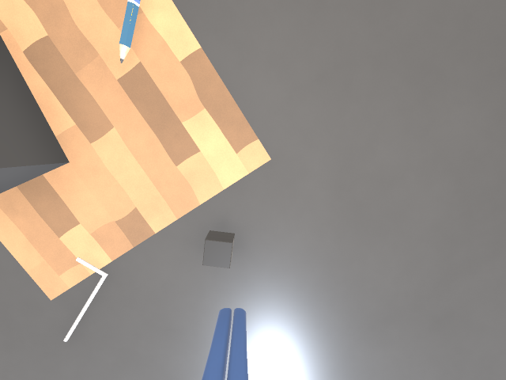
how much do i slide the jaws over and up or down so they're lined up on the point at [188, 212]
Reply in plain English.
For a straight-on approach to the point at [188, 212], shift the end effector 4.3 cm left and 0.4 cm up.
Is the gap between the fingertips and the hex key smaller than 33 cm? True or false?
true
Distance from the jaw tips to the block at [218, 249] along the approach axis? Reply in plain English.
Depth-wise, along the approach, the block at [218, 249] lies in front of the fingers by 8.7 cm.
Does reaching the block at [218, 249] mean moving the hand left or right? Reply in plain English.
The lateral correction needed for the block at [218, 249] is to the left.
